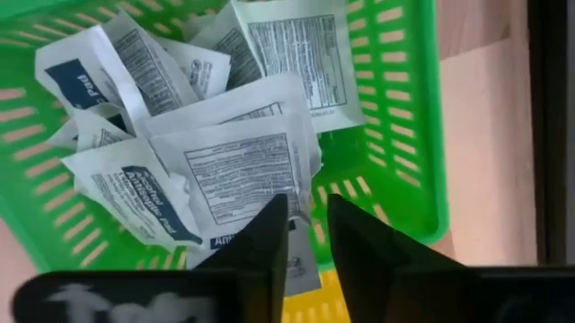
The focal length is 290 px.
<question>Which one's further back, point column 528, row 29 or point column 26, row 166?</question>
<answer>point column 528, row 29</answer>
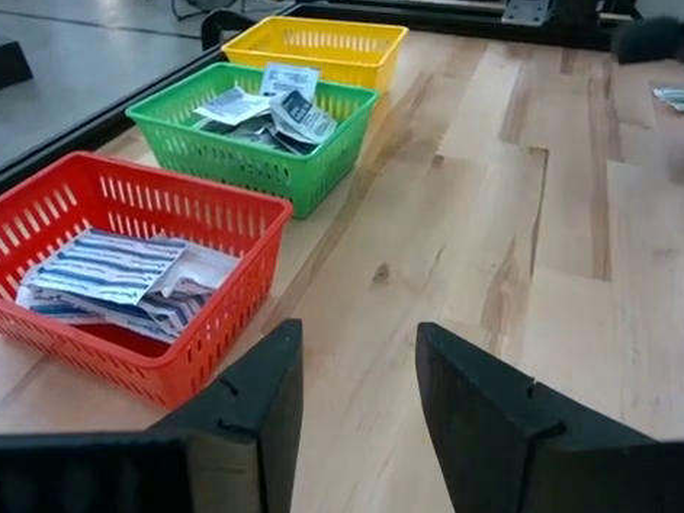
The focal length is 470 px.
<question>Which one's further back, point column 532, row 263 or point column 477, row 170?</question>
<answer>point column 477, row 170</answer>
